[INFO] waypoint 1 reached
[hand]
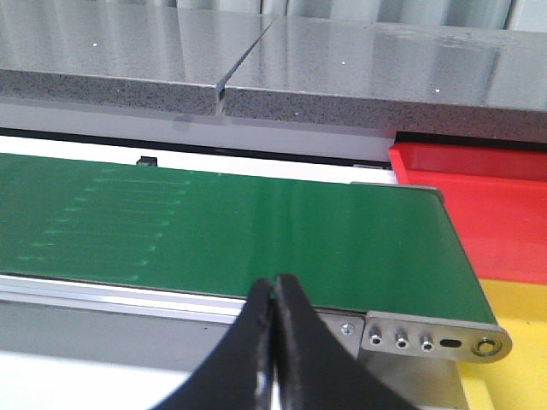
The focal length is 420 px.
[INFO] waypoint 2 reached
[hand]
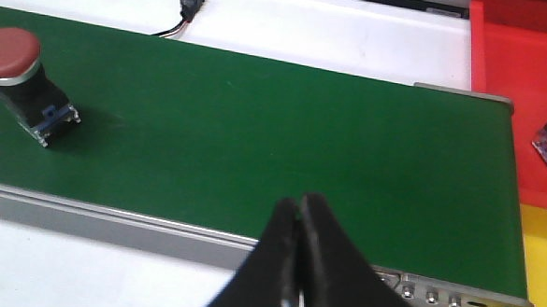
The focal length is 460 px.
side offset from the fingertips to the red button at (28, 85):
Left: 0.16 meters.
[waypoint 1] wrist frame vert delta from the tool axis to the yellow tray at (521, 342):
Down: 0.14 meters.
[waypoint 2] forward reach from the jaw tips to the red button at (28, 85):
0.17 meters.
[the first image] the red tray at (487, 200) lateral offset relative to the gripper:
Right: 0.24 meters.
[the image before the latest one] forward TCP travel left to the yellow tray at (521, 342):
0.16 meters.
